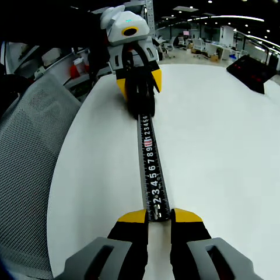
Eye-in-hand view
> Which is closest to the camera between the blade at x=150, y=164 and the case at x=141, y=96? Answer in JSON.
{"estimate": "blade"}
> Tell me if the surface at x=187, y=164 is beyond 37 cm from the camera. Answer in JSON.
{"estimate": false}
